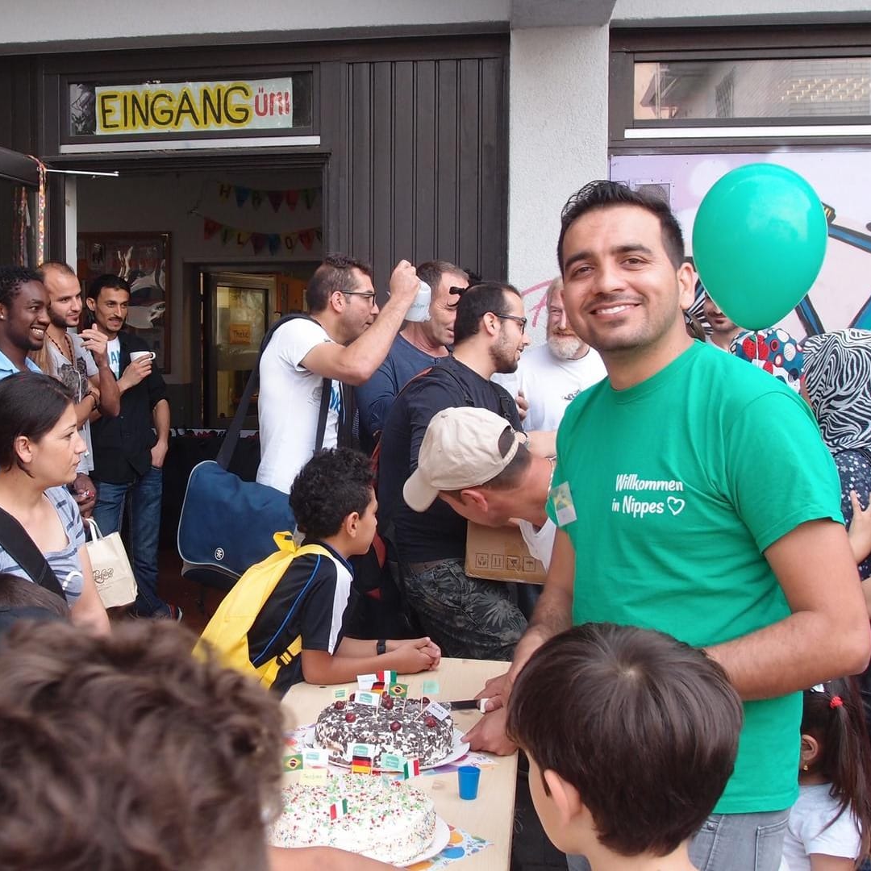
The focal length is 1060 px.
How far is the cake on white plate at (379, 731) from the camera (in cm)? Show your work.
Opposite edges: (314, 727), (459, 733)
Actual size ≈ 34.9 cm
Size in the image = √((459 - 314)² + (733 - 727)²) = 145 px
Distance from the camera = focal length · actual size / size in the image = 1060 · 34.9 / 145 = 255.1 cm
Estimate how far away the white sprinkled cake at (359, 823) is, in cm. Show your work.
Opposite edges: (281, 811), (449, 838)
Actual size ≈ 32.9 cm
Size in the image = √((449 - 281)² + (838 - 811)²) = 170 px
Distance from the camera = focal length · actual size / size in the image = 1060 · 32.9 / 170 = 205.1 cm
